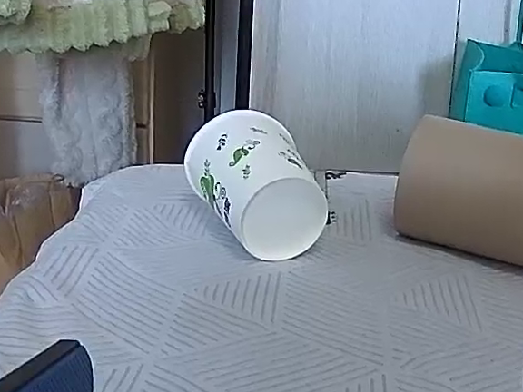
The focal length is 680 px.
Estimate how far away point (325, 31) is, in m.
1.04
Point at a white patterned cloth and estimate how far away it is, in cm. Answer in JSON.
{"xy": [340, 388], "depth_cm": 25.8}
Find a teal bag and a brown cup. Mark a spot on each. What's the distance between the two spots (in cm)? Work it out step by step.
Teal bag: at (508, 89), depth ≈ 88.4 cm
Brown cup: at (482, 191), depth ≈ 36.0 cm
Gap across the image ≈ 22.8 cm
Depth gap = 88.4 - 36.0 = 52.4 cm
Total distance = √(gap across the image² + depth gap²) = √(22.8² + 52.4²) = 57.1 cm
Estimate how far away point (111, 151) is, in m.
1.08
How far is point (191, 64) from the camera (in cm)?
133.5
